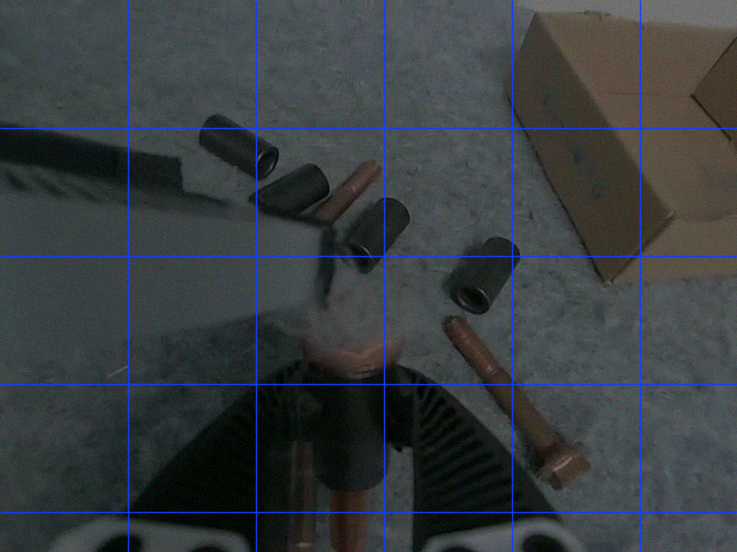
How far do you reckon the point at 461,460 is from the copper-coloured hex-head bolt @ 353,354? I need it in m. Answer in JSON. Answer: {"value_m": 0.027}
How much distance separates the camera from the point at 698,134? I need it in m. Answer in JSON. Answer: {"value_m": 0.345}
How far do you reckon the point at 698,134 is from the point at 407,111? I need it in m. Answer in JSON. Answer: {"value_m": 0.199}
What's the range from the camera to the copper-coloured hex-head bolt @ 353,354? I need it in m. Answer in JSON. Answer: {"value_m": 0.097}
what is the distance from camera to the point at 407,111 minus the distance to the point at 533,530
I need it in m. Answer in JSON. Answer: {"value_m": 0.227}
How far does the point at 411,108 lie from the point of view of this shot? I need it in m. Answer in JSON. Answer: {"value_m": 0.304}
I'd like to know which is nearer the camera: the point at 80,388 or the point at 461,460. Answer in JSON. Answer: {"value": "point at 461,460"}
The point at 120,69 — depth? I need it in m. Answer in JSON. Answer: {"value_m": 0.276}
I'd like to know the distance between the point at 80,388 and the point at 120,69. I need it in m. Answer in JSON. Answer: {"value_m": 0.182}
